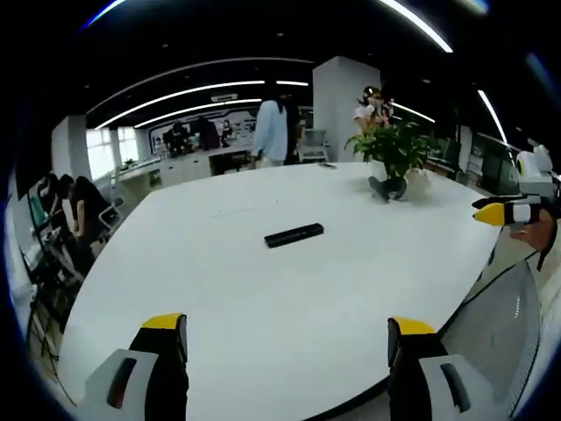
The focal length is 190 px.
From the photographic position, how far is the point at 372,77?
2.160m

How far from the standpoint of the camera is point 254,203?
0.633 meters

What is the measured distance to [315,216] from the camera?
1.788 ft

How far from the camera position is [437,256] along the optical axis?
0.347m

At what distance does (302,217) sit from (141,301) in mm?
470

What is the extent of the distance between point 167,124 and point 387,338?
5.018 meters

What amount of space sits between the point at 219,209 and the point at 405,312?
0.605 meters

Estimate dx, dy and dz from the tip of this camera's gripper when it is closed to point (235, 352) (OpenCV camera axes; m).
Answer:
(-0.072, 0.125, 0.081)

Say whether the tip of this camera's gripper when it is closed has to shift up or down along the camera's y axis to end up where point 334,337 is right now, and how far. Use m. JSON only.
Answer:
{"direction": "down", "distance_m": 0.109}

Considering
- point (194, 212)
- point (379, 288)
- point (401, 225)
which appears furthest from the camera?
point (194, 212)

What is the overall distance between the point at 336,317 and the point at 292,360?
9.5 cm

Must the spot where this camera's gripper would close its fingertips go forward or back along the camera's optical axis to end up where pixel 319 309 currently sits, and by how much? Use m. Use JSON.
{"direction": "forward", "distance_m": 0.147}

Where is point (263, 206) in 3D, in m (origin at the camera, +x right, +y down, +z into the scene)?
(-0.086, -0.061, 0.614)

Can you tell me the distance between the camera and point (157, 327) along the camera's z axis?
0.070 m

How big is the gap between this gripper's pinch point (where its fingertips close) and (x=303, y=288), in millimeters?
199

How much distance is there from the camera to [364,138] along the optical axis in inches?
28.54

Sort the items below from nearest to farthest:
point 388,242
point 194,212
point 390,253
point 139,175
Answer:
point 390,253
point 388,242
point 194,212
point 139,175

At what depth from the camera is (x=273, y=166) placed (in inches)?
72.72

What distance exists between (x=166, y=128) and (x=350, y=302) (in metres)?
4.913

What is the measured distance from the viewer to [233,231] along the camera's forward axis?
0.482 meters

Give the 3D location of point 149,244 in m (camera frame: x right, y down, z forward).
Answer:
(-0.409, 0.057, 0.428)

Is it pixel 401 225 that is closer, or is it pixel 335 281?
pixel 335 281

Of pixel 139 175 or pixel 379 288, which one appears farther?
pixel 139 175

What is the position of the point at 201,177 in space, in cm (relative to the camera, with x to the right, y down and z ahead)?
(-124.3, -66.7, 234.9)

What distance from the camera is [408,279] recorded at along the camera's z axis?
0.992 ft

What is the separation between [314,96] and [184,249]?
146.60 inches
